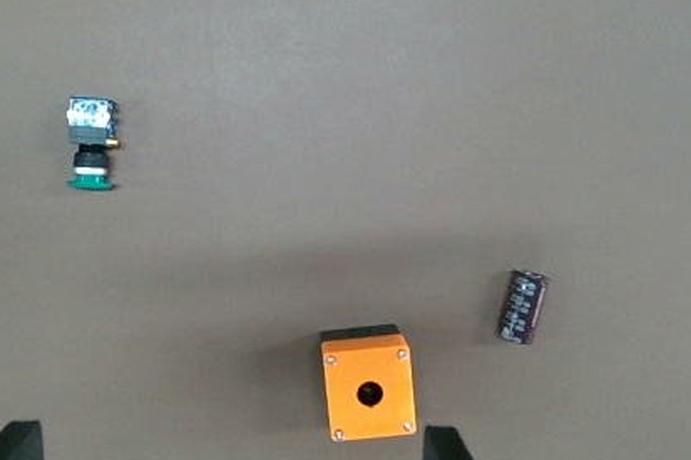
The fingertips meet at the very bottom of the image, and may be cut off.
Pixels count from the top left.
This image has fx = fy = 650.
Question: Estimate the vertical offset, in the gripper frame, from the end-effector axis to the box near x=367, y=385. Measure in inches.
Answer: Shift 5 inches down.

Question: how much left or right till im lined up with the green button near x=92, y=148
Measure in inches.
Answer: From here, 6 inches to the left.

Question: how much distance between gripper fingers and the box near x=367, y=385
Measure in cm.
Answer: About 41 centimetres.

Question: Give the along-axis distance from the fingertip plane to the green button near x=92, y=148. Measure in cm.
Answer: Approx. 41 centimetres.

